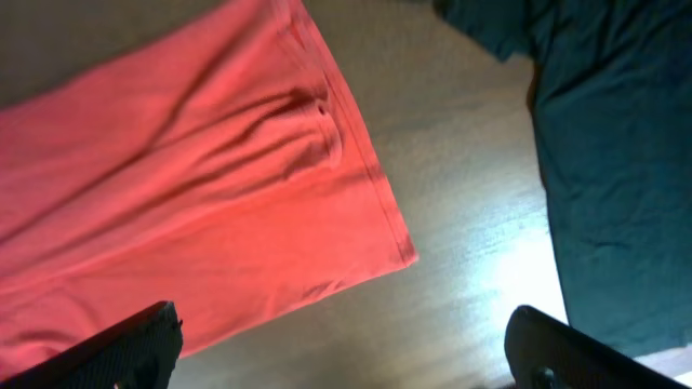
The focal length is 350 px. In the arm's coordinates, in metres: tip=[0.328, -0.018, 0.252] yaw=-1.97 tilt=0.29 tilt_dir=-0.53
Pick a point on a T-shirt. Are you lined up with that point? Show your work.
T-shirt: pixel (196, 192)
Going straight down, the gripper lands at: (334, 191)
Error right in the picture ~ -0.139 m
Error up in the picture ~ -0.001 m
Picture right, in the arm's axes = (cos(yaw), sin(yaw)) = (cos(-1.97), sin(-1.97)) = (-0.389, -0.921)
Picture up, in the arm's axes = (-sin(yaw), cos(yaw)) = (0.921, -0.389)
Move = error right * picture right + error up * picture up = -0.139 * (-0.389, -0.921) + (-0.001) * (0.921, -0.389) = (0.053, 0.128) m
Goal = tip + move = (0.328, -0.018) + (0.053, 0.128) = (0.381, 0.110) m
Length of the move = sqrt(0.053**2 + 0.128**2) = 0.139 m
Lined up (within 0.02 m)? 0.139 >= 0.02, so no
